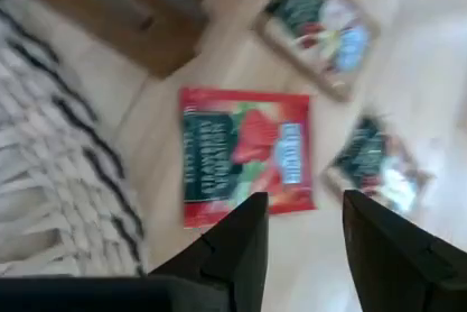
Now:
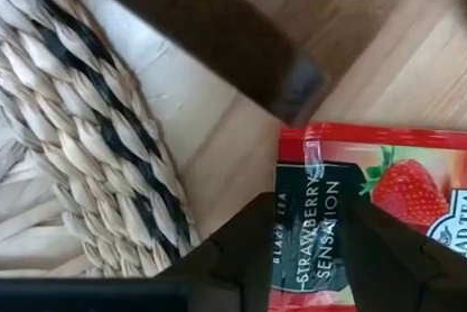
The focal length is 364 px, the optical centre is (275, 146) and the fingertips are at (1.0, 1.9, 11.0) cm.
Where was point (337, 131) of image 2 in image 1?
[211, 93]
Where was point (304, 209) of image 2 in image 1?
[201, 141]
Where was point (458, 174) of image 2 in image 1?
[280, 115]
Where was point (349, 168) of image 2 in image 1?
[223, 116]
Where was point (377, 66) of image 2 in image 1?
[219, 62]
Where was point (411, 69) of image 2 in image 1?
[239, 63]
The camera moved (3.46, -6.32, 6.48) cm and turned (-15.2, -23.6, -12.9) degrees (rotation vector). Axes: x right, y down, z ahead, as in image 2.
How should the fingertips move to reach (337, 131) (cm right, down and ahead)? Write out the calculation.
Same point in image 1: (211, 93)
Lens distortion: small
With the camera's turn undone = (211, 93) rotated by (15.2, 23.6, 12.9) degrees = (391, -12)
Parallax in y = -12 − 131 = -143 px
Pixels from centre = -12 − 146 = -158 px
Depth = (focal length × move down − pixels from centre × move ahead) / parallax = (364 × (-6.32) − (-158) × 6.48) / (-143) = (-2300.48 − (-1023.84)) / (-143) = -1276.64 / (-143) = 8.9 cm
Right of the camera = (x − centre x) × depth / focal length = (337 − 275) × 8.9 / 364 = 1.5 cm
Down from the camera = (y − centre y) × depth / focal length = (131 − 146) × 8.9 / 364 = -0.4 cm
From the fingertips = (right, down, depth) − fingertips = (1.5, -0.4, 8.9) − (1.0, 1.9, 11.0) = (0.5, -2.3, -2.1) cm
Would the fingertips close on that exact spot? no
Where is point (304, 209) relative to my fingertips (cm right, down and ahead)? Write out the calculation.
Same point in image 1: (201, 141)
Lens distortion: small
With the camera's turn undone = (201, 141) rotated by (15.2, 23.6, 12.9) degrees = (368, 41)
Parallax in y = 41 − 209 = -168 px
Pixels from centre = 41 − 146 = -105 px
Depth = (focal length × move down − pixels from centre × move ahead) / parallax = (364 × (-6.32) − (-105) × 6.48) / (-168) = (-2300.48 − (-680.4)) / (-168) = -1620.08 / (-168) = 9.6 cm
Right of the camera = (x − centre x) × depth / focal length = (304 − 275) × 9.6 / 364 = 0.8 cm
Down from the camera = (y − centre y) × depth / focal length = (209 − 146) × 9.6 / 364 = 1.7 cm
From the fingertips = (right, down, depth) − fingertips = (0.8, 1.7, 9.6) − (1.0, 1.9, 11.0) = (-0.2, -0.2, -1.4) cm
Would the fingertips close on that exact spot? yes
